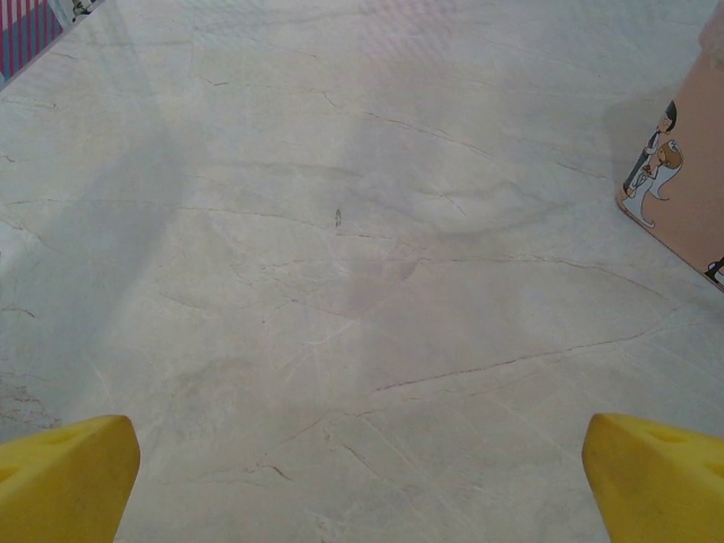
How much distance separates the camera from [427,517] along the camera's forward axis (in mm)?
126

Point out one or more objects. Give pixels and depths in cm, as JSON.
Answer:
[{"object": "pink tin", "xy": [679, 170], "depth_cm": 16.7}]

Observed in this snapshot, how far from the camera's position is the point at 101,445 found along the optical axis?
82 mm

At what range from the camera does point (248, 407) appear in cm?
14.6

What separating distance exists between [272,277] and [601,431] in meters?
0.13

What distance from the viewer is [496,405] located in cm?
14.5

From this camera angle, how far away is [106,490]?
8.4 centimetres

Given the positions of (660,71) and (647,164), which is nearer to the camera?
(647,164)

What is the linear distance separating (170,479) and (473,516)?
0.09m

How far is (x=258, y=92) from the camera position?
262mm

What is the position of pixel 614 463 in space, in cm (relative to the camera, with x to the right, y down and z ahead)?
(4.9, 3.6, 8.3)

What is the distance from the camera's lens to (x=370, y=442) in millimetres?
139

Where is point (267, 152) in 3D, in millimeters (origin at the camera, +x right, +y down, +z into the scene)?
(-45, -62, 228)

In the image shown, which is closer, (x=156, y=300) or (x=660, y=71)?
(x=156, y=300)

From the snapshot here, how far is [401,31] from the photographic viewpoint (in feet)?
1.01

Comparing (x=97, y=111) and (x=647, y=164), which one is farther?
(x=97, y=111)

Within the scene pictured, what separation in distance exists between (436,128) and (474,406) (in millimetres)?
153

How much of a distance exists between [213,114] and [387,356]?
176 millimetres
